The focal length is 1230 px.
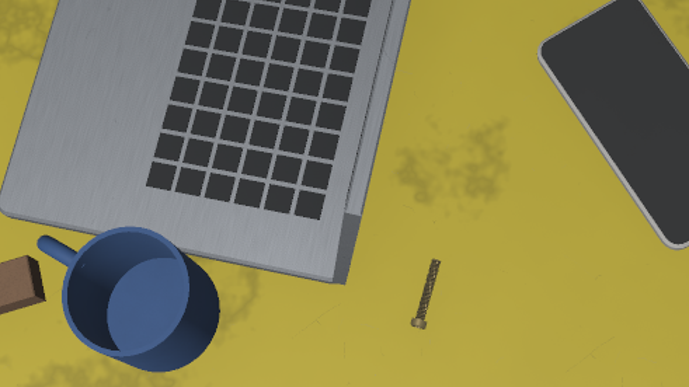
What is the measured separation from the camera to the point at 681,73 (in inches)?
28.94

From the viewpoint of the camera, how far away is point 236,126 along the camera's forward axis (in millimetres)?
757

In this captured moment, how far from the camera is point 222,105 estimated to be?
2.499 feet

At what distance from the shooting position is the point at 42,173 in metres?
0.77

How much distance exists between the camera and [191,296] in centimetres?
67.5

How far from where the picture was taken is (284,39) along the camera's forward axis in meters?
0.77

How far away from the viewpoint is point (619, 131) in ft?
2.40

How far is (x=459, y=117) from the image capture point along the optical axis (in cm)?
75.4

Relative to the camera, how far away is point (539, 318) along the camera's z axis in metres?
0.72
